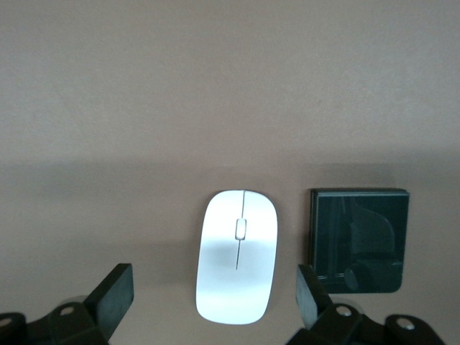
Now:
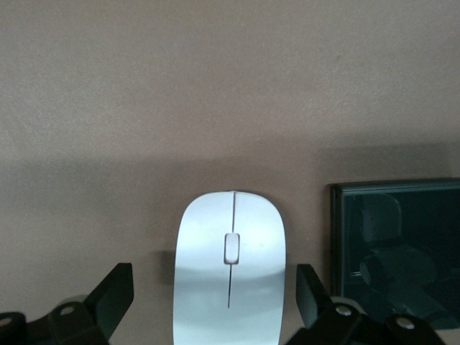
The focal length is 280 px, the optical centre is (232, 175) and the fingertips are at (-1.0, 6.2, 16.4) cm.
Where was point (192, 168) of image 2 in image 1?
[214, 173]
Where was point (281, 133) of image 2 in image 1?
[278, 151]
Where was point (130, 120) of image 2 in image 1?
[171, 136]
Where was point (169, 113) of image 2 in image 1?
[201, 133]
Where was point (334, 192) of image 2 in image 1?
[313, 194]
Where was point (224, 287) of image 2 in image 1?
[234, 254]
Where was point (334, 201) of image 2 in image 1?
[312, 201]
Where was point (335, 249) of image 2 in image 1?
[312, 235]
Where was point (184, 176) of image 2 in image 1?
[208, 178]
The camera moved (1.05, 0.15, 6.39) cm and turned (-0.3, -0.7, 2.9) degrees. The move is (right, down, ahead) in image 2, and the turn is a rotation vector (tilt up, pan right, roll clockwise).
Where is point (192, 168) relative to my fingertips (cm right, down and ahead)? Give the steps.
Same point in image 1: (214, 173)
Lens distortion: small
Without the rotation = (214, 173) rotated by (0.3, 0.7, -2.9) degrees = (217, 172)
Shift in x = 217 - 192 = 25 px
Pixels from centre = 217 - 232 = -15 px
Depth = (focal length * move right - pixels from centre * move ahead) / shift = (280 * 1.05 - (-15) * 6.39) / 25 = (294 - (-95.85)) / 25 = 389.85 / 25 = 15.6 cm
Right of the camera = (x - centre x) * depth / focal length = (192 - 232) * 15.6 / 280 = -2.2 cm
Down from the camera = (y - centre y) * depth / focal length = (168 - 175) * 15.6 / 280 = -0.4 cm
Offset = (right, down, depth) - fingertips = (-2.2, -0.4, 15.6) - (-1.0, 6.2, 16.4) = (-1.2, -6.6, -0.8) cm
Between the fingers? no
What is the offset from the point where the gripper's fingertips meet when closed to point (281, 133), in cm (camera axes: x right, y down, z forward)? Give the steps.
Same point in image 1: (278, 151)
Lens distortion: small
Without the rotation = (278, 151) rotated by (0.3, 0.7, -2.9) degrees = (280, 147)
Shift in y = 147 - 133 = 14 px
Pixels from centre = 147 - 175 = -28 px
Depth = (focal length * move down - pixels from centre * move ahead) / shift = (280 * 0.15 - (-28) * 6.39) / 14 = (42 - (-178.92)) / 14 = 220.92 / 14 = 15.8 cm
Right of the camera = (x - centre x) * depth / focal length = (281 - 232) * 15.8 / 280 = 2.8 cm
Down from the camera = (y - centre y) * depth / focal length = (133 - 175) * 15.8 / 280 = -2.4 cm
Offset = (right, down, depth) - fingertips = (2.8, -2.4, 15.8) - (-1.0, 6.2, 16.4) = (3.8, -8.6, -0.6) cm
Between the fingers? no
